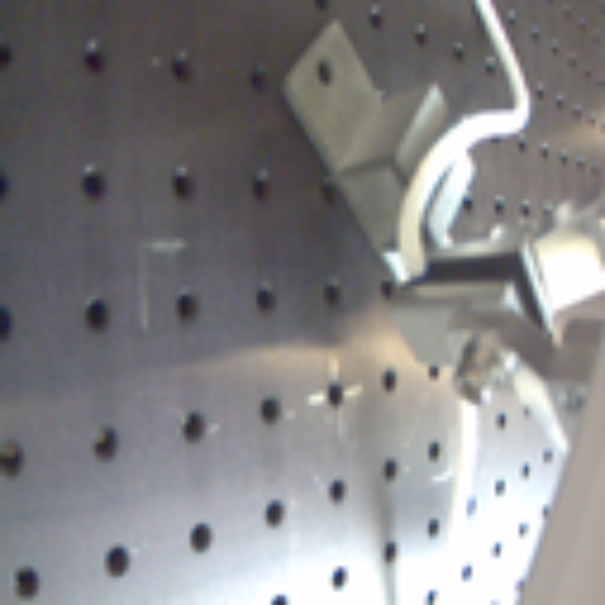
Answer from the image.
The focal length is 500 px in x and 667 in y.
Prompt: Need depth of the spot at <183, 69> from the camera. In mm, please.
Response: 133 millimetres, roughly.

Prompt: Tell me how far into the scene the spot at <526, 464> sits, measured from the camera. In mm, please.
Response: About 235 millimetres from the camera.

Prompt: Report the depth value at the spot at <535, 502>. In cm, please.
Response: It's 24.2 centimetres away.

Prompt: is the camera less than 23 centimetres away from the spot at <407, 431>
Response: yes

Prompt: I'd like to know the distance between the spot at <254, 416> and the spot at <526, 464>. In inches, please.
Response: About 6.4 inches, straight-line.

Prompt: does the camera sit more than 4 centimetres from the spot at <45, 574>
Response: yes

